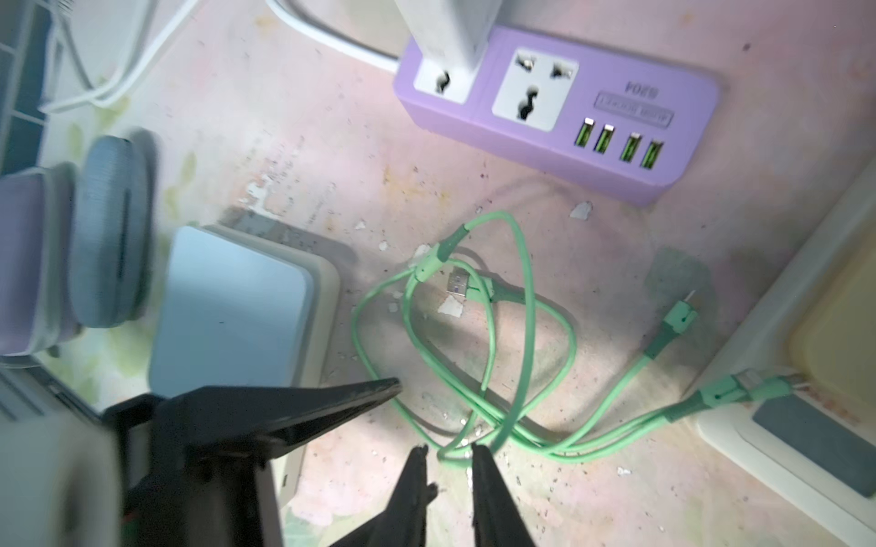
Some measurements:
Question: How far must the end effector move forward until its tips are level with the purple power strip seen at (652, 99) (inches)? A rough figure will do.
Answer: roughly 4 in

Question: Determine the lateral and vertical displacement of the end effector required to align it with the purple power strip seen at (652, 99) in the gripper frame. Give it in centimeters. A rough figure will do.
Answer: right 10 cm; up 10 cm

